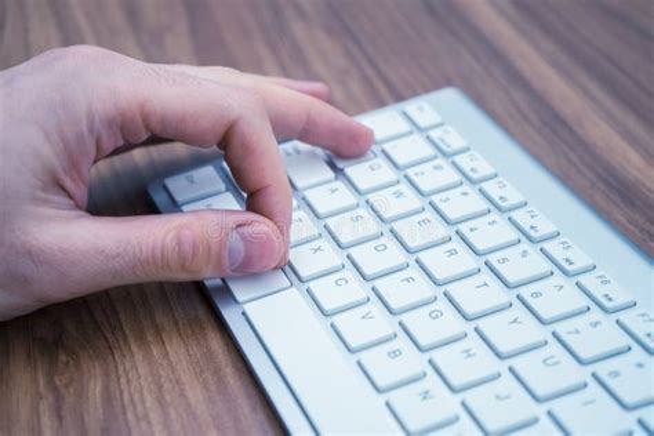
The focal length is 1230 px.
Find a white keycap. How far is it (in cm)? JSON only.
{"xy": [592, 340], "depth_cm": 34.2}
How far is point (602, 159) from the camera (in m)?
0.426
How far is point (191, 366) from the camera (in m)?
0.357
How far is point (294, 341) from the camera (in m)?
0.350
